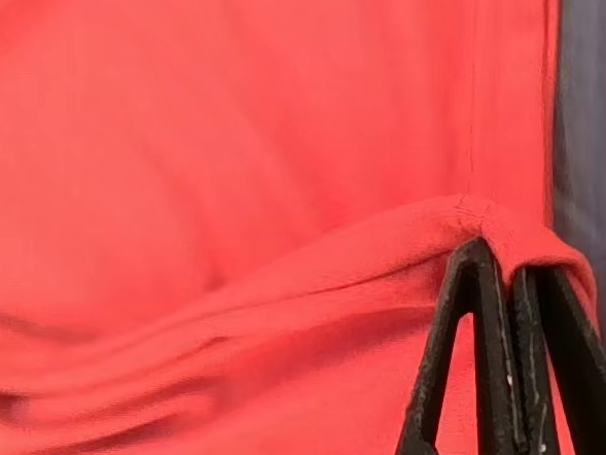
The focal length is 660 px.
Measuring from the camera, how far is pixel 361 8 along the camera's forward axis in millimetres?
207

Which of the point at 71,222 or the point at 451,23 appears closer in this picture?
the point at 451,23

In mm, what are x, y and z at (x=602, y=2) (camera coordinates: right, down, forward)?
(88, -67, 189)

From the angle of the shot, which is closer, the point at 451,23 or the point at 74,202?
the point at 451,23

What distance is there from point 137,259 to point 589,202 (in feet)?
0.471

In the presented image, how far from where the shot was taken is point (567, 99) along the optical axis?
7.43 inches

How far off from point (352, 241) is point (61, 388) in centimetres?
10.3

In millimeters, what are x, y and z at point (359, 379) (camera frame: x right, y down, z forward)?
(15, 41, 179)

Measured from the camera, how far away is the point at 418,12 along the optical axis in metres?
0.201

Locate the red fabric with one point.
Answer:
(493,226)

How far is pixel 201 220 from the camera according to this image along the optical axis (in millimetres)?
225

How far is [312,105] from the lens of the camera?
0.704 feet

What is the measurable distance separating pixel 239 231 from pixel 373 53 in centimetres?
6.9

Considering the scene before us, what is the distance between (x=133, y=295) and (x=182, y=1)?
9.5cm

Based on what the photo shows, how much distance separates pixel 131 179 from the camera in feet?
0.759

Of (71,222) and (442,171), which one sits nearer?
(442,171)

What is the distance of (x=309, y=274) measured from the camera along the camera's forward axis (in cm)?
18.3

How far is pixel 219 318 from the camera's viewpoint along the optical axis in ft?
0.636
